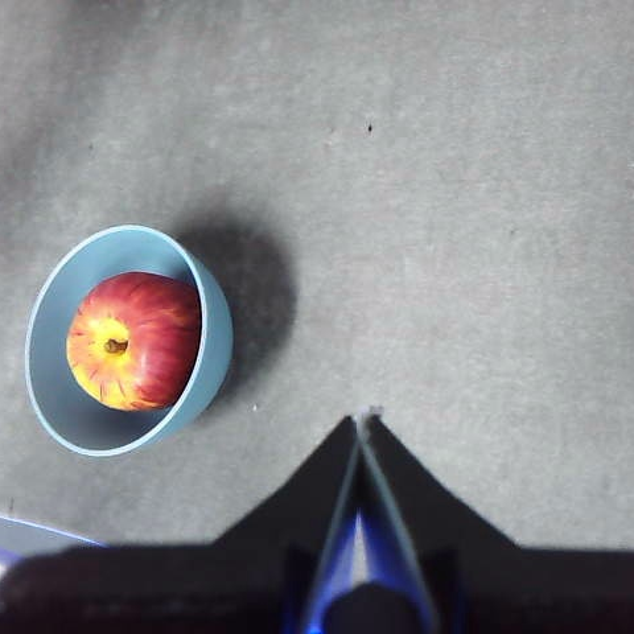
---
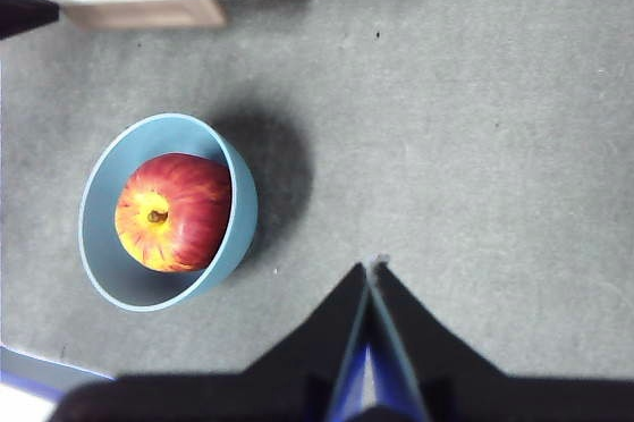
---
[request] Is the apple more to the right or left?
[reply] Left.
